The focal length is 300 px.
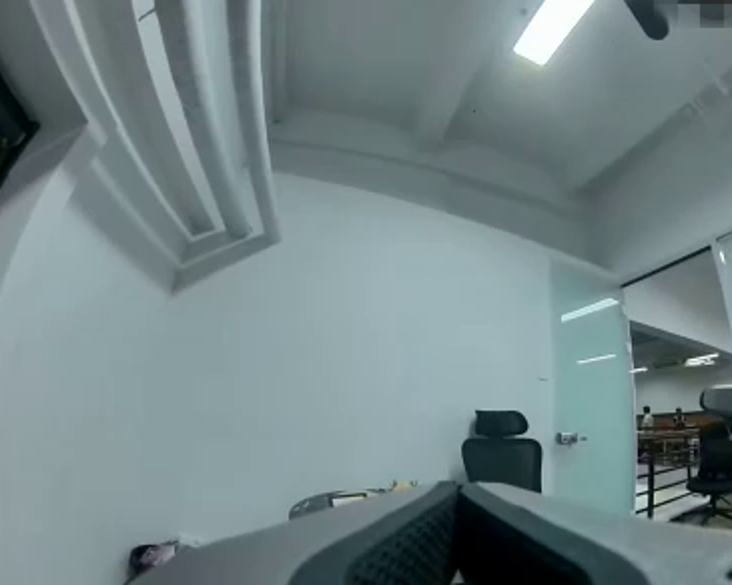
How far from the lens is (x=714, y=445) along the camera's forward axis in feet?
4.920

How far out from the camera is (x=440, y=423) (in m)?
1.580

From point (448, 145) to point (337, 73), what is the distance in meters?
1.070

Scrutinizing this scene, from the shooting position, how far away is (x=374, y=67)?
2047 millimetres

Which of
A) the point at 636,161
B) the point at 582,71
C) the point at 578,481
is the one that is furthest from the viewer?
the point at 636,161

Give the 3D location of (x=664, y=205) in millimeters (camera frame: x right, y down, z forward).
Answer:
(2499, -908, 1811)

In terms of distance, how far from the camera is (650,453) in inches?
73.83

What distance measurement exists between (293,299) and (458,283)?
1016mm

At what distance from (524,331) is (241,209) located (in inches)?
74.44

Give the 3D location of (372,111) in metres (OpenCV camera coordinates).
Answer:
(-0.015, -1.500, 2.429)

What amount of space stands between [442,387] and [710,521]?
3175mm

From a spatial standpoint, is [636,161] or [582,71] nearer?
[582,71]

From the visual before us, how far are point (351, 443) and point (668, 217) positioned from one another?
3.036m

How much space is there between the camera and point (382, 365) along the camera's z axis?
167.4 centimetres

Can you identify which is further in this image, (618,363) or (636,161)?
(636,161)

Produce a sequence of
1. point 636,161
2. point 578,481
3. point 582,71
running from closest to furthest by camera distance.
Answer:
point 578,481 < point 582,71 < point 636,161

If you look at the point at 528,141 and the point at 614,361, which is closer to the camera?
the point at 614,361

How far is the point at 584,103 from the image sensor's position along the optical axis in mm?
1881

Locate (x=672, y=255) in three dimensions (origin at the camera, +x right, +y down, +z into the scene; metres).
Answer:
(2.419, -0.423, 1.665)

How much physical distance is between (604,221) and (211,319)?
341.4 centimetres

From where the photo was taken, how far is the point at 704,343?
7.640 ft

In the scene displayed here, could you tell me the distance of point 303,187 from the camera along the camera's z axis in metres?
2.032

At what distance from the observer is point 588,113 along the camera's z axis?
1.938m
